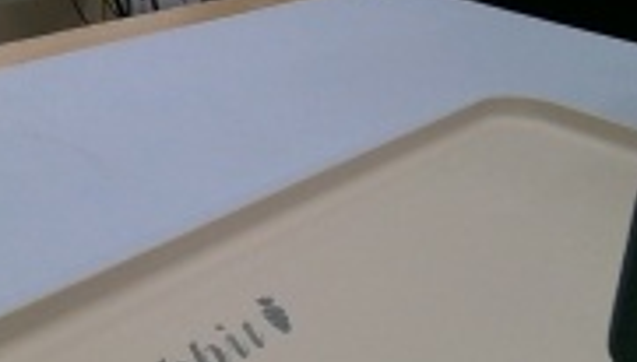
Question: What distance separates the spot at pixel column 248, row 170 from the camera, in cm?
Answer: 36.6

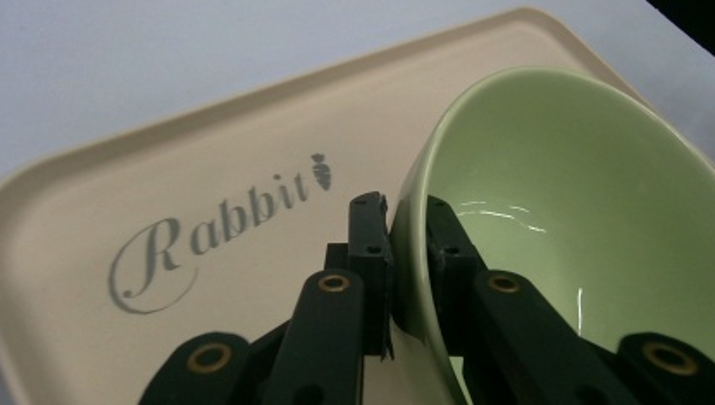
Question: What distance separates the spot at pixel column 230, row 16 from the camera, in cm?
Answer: 20.9

